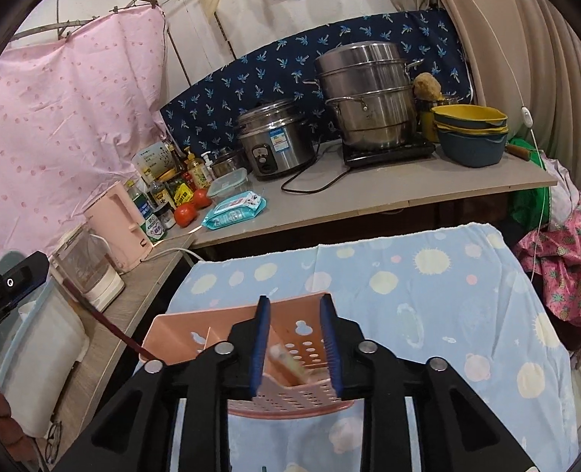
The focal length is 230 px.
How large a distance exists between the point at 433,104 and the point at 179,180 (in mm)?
1022

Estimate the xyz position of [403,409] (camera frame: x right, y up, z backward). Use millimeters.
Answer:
(30, -46, -45)

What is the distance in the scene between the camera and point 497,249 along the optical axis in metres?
0.292

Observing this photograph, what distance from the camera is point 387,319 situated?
0.283 meters

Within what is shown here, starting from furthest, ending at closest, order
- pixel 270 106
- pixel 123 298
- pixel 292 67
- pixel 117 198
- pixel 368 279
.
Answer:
pixel 292 67 > pixel 270 106 > pixel 117 198 > pixel 123 298 > pixel 368 279

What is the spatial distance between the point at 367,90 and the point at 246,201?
45.6cm

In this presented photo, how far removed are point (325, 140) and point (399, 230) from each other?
62.4cm

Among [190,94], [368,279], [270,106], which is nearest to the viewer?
[368,279]

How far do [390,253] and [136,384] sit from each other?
0.400 metres

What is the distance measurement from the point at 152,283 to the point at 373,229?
543mm

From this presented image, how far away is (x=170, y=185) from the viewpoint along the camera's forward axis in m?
0.907

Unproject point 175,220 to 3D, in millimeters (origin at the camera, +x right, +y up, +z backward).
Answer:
(-448, 61, -842)

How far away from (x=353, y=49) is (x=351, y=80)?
0.092m

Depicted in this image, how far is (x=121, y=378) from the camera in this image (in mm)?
320

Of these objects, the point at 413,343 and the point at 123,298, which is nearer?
the point at 413,343

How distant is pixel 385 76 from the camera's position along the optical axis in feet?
1.580

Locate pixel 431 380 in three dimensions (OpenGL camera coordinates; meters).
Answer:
(0.044, -0.045, -0.054)

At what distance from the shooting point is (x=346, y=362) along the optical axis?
70mm

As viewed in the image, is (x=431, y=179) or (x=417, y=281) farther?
(x=431, y=179)

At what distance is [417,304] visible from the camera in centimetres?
28.3

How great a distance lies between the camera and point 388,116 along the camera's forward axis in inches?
21.57

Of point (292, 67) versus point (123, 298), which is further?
point (292, 67)

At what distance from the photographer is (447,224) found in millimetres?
593
